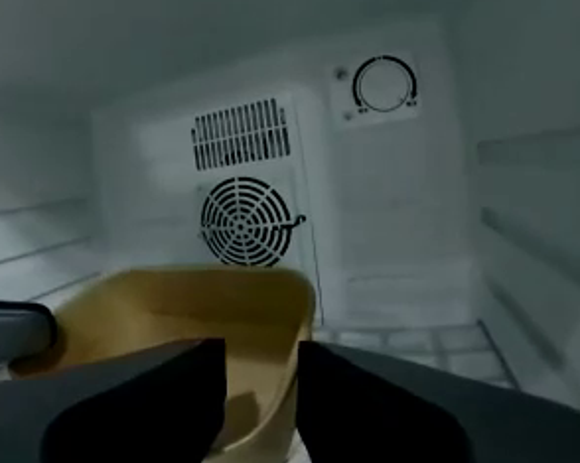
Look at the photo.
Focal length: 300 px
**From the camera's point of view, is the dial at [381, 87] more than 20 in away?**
No

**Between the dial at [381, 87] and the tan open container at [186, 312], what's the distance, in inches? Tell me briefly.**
Estimated: 8 in.

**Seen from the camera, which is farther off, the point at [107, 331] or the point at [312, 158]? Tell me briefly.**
My answer is the point at [312, 158].

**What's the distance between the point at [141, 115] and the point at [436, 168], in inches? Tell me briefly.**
About 10 in apart.

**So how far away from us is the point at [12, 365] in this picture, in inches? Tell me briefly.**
Roughly 5 in.

